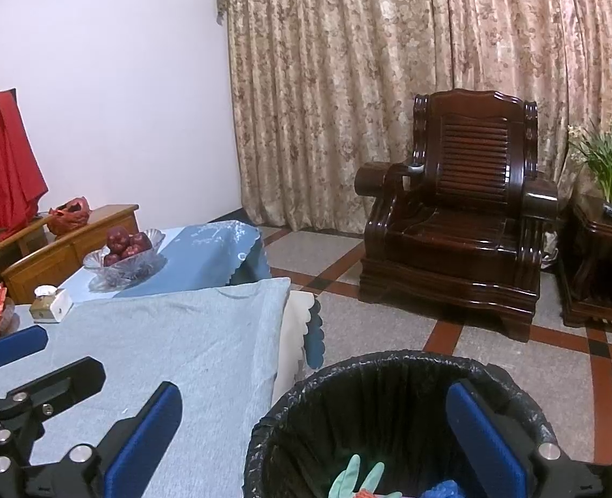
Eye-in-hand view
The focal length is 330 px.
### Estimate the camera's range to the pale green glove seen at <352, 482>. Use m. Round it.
0.40 m

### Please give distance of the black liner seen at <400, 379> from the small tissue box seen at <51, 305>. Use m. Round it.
0.82 m

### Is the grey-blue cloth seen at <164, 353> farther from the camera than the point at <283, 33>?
no

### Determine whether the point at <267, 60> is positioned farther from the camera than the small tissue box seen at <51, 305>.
yes

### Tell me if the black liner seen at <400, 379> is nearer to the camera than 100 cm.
yes

